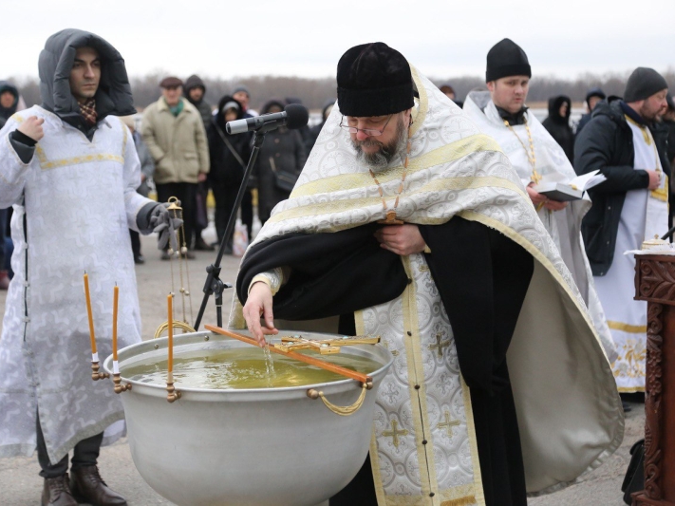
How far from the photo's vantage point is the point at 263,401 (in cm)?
202

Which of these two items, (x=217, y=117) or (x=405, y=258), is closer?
(x=405, y=258)

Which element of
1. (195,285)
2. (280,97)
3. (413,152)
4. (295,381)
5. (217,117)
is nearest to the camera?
(295,381)

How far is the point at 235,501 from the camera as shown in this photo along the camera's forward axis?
83.5 inches

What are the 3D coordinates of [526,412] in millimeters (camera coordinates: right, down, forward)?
(647, 546, 3218)

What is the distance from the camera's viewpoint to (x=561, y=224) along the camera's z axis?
17.1ft

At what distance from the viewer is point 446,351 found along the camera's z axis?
284 cm

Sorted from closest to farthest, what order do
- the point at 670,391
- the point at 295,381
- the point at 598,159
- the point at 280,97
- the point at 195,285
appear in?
the point at 295,381, the point at 670,391, the point at 598,159, the point at 195,285, the point at 280,97

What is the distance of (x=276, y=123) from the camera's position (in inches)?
133

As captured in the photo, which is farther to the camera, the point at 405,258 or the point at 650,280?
the point at 650,280

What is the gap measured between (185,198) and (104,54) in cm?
731

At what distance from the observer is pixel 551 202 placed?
4.91m

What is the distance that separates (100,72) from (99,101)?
0.13m

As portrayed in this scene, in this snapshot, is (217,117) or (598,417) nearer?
(598,417)

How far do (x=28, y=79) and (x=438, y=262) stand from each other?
8.80 m

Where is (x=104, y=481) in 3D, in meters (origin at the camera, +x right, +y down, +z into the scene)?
(-1.14, 1.12, 4.60)

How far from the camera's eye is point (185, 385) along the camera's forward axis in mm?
2268

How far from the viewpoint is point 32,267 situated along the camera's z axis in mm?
4010

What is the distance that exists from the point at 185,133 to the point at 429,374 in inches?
347

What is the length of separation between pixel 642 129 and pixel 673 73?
549 cm

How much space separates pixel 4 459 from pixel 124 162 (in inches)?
71.4

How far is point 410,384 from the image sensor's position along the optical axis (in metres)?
2.81

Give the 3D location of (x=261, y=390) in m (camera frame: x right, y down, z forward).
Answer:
(-0.16, 0.29, 2.00)
